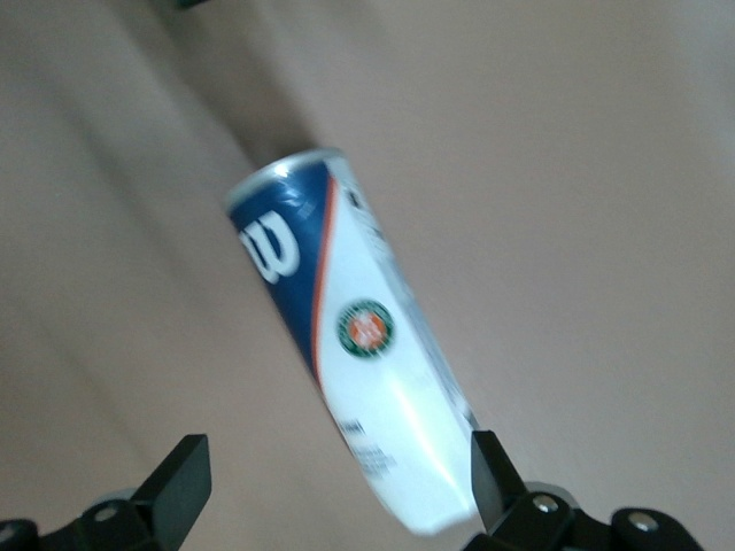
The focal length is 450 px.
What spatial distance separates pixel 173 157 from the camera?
0.943 feet

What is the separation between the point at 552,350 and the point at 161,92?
316 mm

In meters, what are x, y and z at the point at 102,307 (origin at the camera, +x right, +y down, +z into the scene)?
(-0.172, 0.019, 0.284)

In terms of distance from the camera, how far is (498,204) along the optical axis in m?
0.31

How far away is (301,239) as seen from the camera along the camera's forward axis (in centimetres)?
21.7

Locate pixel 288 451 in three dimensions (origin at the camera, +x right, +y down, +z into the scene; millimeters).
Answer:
(-54, 116, 295)

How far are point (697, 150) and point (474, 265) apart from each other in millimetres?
188

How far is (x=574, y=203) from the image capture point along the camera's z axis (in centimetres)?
31.4

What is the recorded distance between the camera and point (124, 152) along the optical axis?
0.28 m

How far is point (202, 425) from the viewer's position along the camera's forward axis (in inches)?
11.42

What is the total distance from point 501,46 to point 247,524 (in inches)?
14.40

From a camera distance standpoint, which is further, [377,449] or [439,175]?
[439,175]

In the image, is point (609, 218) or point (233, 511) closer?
point (233, 511)

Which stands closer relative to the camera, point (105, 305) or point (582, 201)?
point (105, 305)

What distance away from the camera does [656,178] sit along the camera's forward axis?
0.32 m

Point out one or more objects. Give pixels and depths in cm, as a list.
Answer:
- can (345,392): 22.4 cm

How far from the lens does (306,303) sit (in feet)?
0.72

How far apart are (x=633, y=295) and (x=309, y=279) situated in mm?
241
